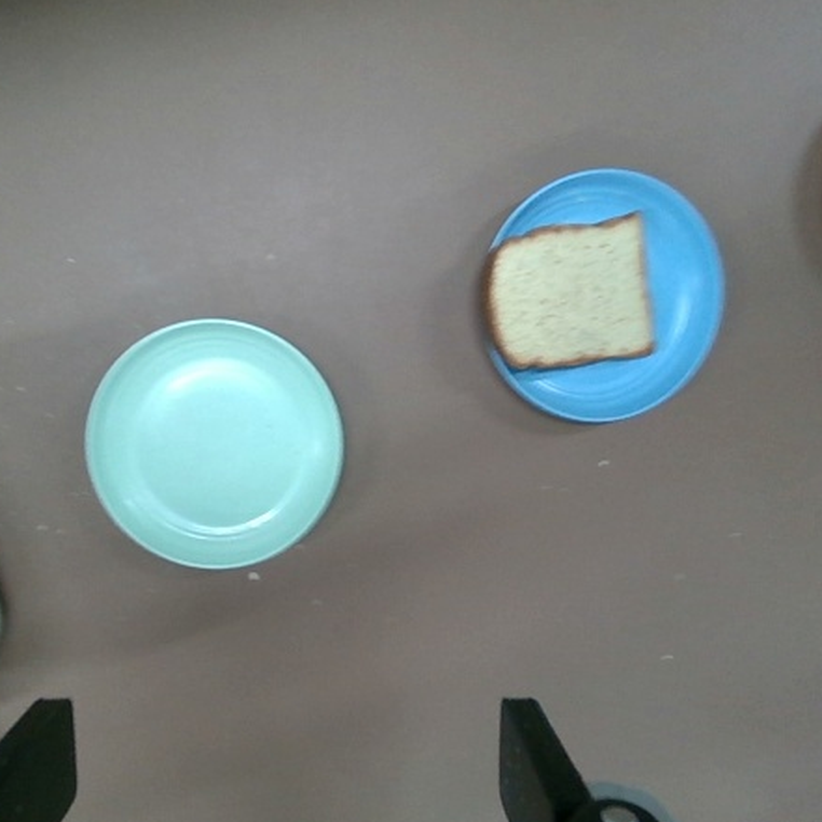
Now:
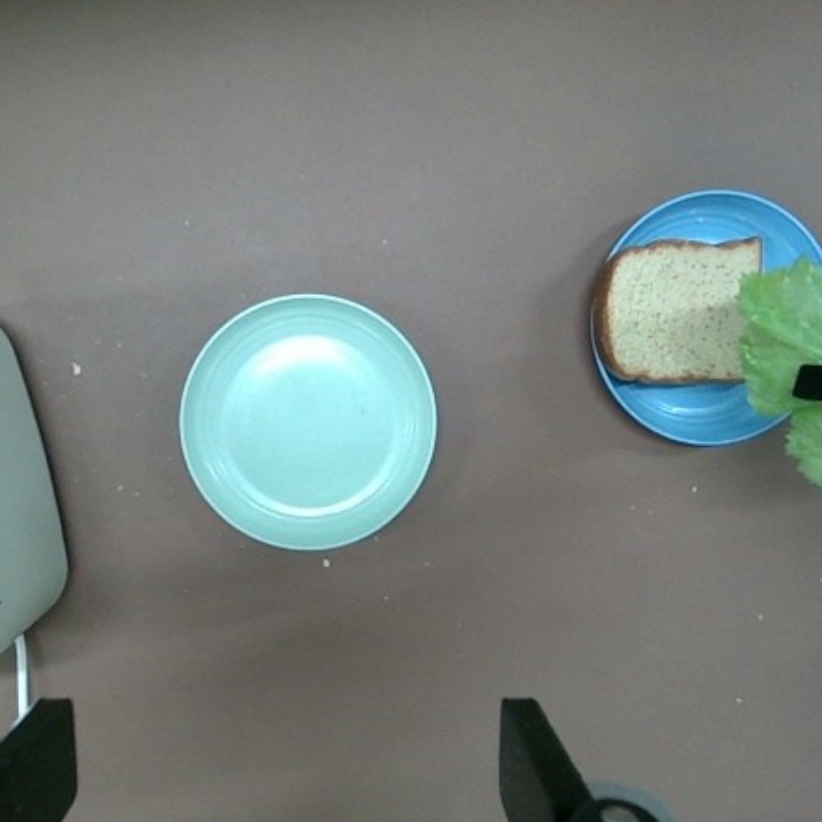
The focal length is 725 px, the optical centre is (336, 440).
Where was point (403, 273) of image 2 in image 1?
[292, 285]
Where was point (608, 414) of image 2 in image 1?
[509, 402]
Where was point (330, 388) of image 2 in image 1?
[234, 407]
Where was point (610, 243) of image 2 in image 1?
[492, 233]
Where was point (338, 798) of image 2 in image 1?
[293, 795]
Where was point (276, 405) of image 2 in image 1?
[183, 430]
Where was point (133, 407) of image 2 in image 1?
[43, 447]
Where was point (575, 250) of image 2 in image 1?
[460, 244]
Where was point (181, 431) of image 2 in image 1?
[92, 468]
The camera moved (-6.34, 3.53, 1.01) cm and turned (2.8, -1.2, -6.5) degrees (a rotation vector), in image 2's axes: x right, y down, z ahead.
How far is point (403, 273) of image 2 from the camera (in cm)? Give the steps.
Same point in image 1: (292, 285)
Lens distortion: small
Without the rotation = (292, 285) rotated by (-2.8, 1.2, 6.5) degrees = (323, 319)
Disparity in x = 323 − 403 = -80 px
Pixels from centre = 323 − 336 = -13 px
Depth = (focal length × move right − pixels from centre × move ahead) / disparity = (725 × (-6.34) − (-13) × 1.01) / (-80) = (-4596.5 − (-13.13)) / (-80) = -4583.37 / (-80) = 57.3 cm
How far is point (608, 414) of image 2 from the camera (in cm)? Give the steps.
Same point in image 1: (509, 402)
Lens distortion: small
Without the rotation = (509, 402) rotated by (-2.8, 1.2, 6.5) degrees = (526, 458)
Disparity in x = 526 − 608 = -82 px
Pixels from centre = 526 − 336 = 190 px
Depth = (focal length × move right − pixels from centre × move ahead) / disparity = (725 × (-6.34) − 190 × 1.01) / (-82) = (-4596.5 − 191.9) / (-82) = -4788.4 / (-82) = 58.4 cm
